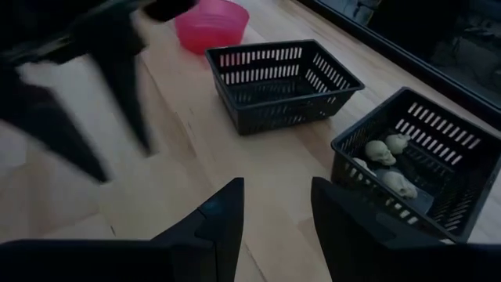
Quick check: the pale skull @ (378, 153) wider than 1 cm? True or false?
True.
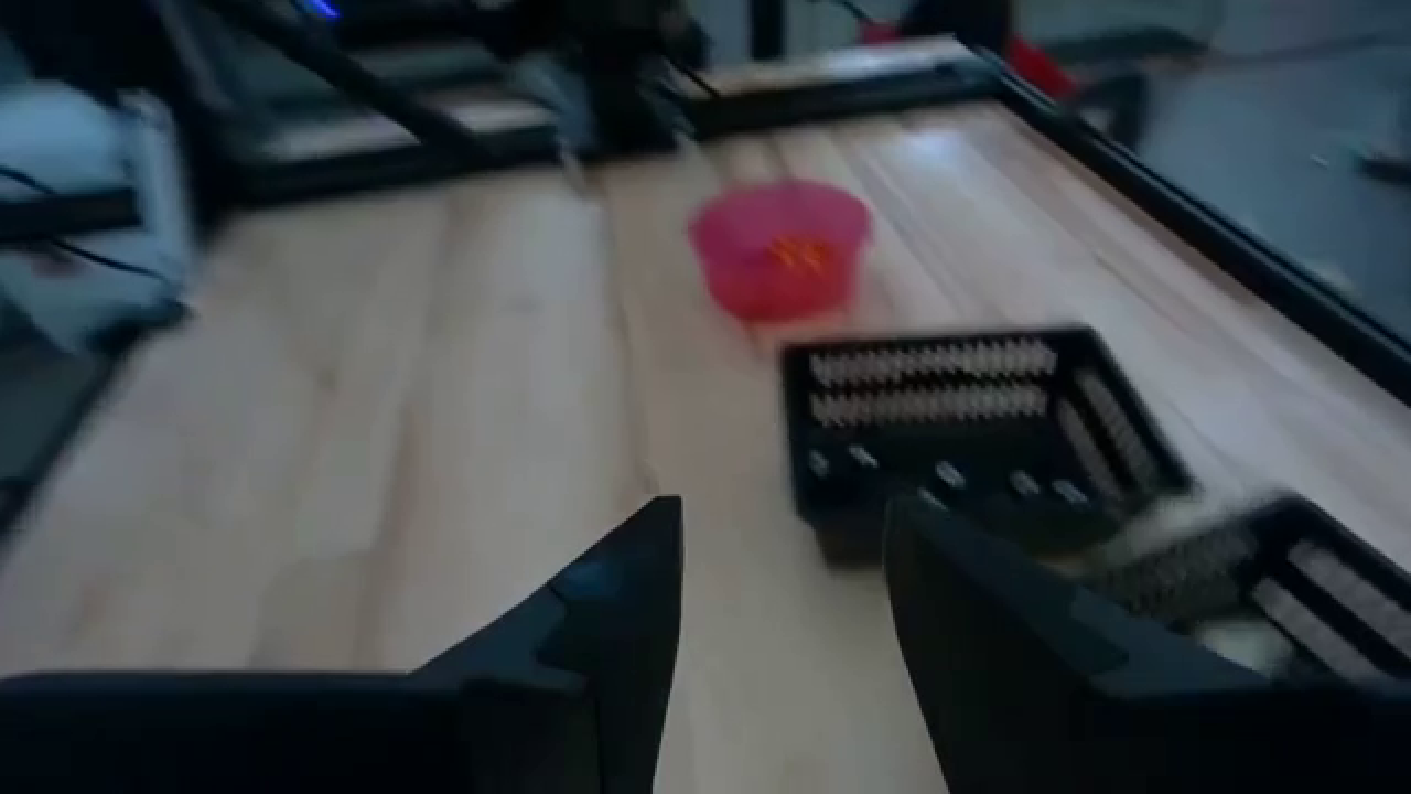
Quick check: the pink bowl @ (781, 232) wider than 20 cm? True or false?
False.
